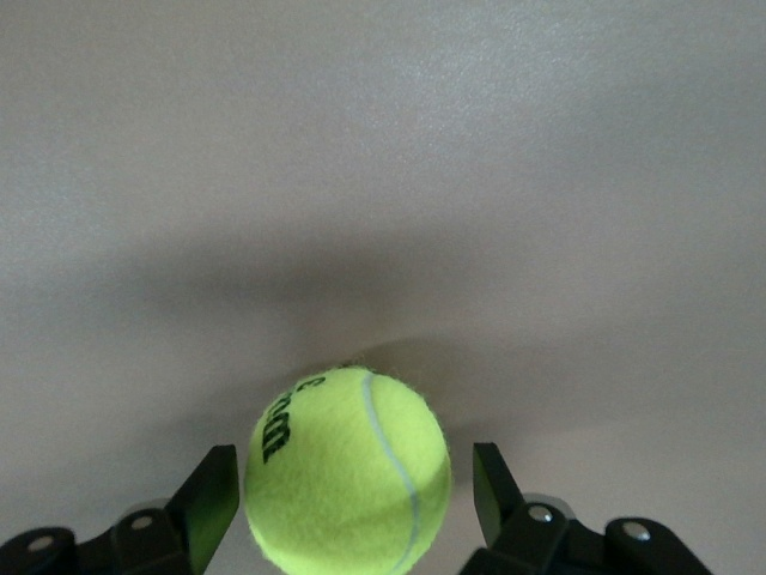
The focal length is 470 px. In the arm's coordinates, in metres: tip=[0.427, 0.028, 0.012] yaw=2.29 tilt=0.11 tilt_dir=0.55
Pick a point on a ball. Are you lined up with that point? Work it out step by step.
Ball: pixel (350, 471)
Going straight down, the gripper lands at: (355, 458)
Gap right in the image ≈ 0.002 m
Gap up in the image ≈ 0.019 m (measured in the arm's xy plane; from this camera angle, the point appears below the landing spot)
Image right, in the arm's axes = (cos(yaw), sin(yaw)) = (cos(2.29), sin(2.29)) = (-0.659, 0.752)
Image up, in the arm's axes = (-sin(yaw), cos(yaw)) = (-0.752, -0.659)
Move = gap right × image right + gap up × image up = 0.002 × (-0.659, 0.752) + 0.019 × (-0.752, -0.659) = (-0.016, -0.011) m
Goal = tip + move = (0.427, 0.028) + (-0.016, -0.011) = (0.411, 0.017) m
Distance to move = √((-0.016)² + (-0.011)²) = 0.019 m
Lined up (within 0.02 m)? 0.019 < 0.02, so yes
